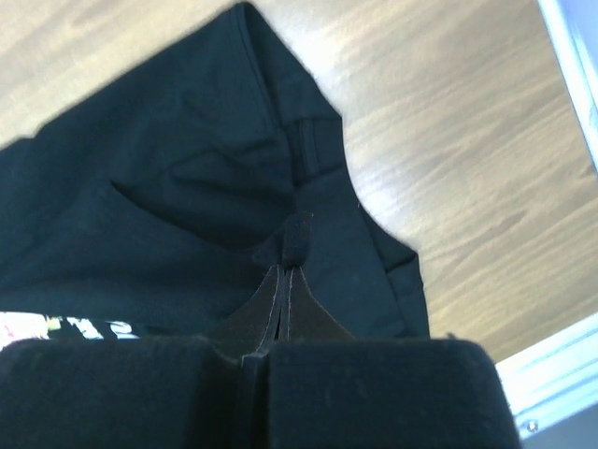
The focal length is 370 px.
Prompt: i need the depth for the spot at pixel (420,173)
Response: 27.9 centimetres

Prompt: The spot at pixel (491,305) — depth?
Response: 31.2 centimetres

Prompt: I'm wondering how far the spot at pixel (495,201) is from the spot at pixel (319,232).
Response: 14.2 centimetres

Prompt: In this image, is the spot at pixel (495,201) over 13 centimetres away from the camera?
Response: Yes

